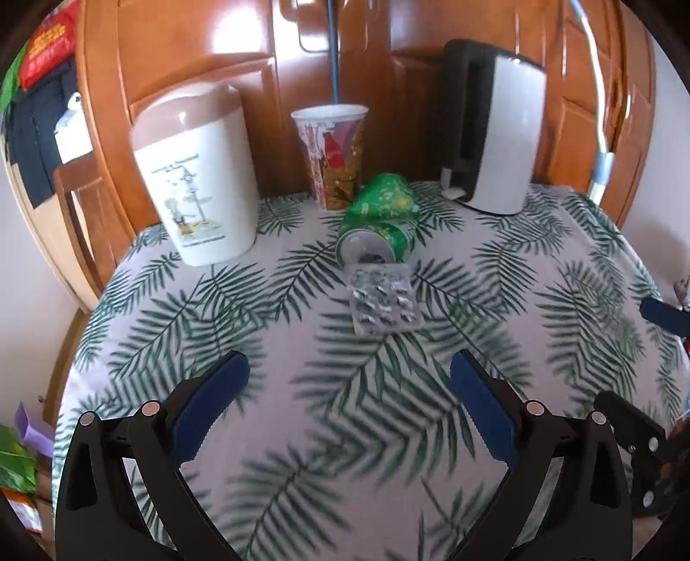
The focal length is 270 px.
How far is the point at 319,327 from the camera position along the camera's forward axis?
0.682ft

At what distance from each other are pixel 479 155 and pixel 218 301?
339mm

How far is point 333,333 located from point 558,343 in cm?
20.1

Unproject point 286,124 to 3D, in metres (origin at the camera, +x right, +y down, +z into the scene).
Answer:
(-0.075, -0.213, 0.307)

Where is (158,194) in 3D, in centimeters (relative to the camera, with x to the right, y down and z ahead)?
(-17.7, -8.4, 20.0)

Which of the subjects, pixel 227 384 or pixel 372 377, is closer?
pixel 227 384

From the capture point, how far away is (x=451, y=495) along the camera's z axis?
0.361 feet

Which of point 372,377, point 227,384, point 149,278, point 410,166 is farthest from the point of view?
point 410,166

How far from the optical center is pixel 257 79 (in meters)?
0.258

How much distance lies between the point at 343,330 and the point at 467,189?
0.828ft

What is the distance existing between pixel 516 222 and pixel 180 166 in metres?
0.403

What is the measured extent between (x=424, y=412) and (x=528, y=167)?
0.343 meters

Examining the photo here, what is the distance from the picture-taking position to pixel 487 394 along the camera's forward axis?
7.5 cm

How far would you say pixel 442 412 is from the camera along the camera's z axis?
0.152 metres

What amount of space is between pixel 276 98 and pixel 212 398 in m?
0.349

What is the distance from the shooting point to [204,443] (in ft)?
0.456

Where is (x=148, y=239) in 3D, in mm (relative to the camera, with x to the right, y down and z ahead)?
(-307, -67, 334)

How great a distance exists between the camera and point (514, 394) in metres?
0.071

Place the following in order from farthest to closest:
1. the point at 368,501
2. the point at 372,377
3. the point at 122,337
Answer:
1. the point at 122,337
2. the point at 372,377
3. the point at 368,501

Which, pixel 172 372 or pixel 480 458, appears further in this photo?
pixel 172 372

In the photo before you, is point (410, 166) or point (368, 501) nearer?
point (368, 501)

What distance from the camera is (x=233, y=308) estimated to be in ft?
0.742

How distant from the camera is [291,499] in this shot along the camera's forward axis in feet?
0.381
